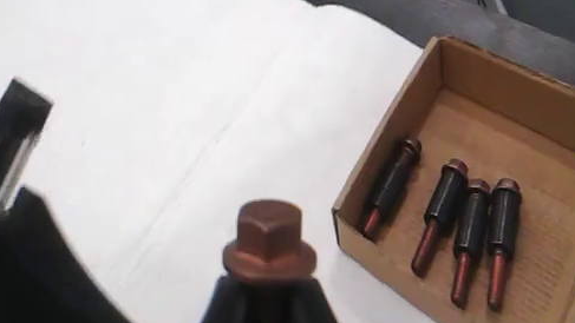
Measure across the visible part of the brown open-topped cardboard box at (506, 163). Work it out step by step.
Real size ≈ 16.3 cm
Edge pixels: (432, 317), (548, 78)
Size in the image = √((548 − 432)² + (317 − 78)²) = 266 px
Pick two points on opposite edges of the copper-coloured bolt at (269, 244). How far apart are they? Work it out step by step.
Real size ≈ 1.5 cm
Edge pixels: (269, 200), (269, 281)
Size in the image = 281 − 200 = 81 px
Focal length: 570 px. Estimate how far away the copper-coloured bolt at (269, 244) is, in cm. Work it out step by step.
Distance = focal length × real size / size in the image = 570 × 1.5 / 81 = 10.6 cm
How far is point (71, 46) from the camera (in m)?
0.541
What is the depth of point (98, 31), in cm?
54.5
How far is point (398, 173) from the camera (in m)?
0.381
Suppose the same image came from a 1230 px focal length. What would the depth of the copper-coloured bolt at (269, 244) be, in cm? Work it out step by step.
Distance = focal length × real size / size in the image = 1230 × 1.5 / 81 = 22.8 cm
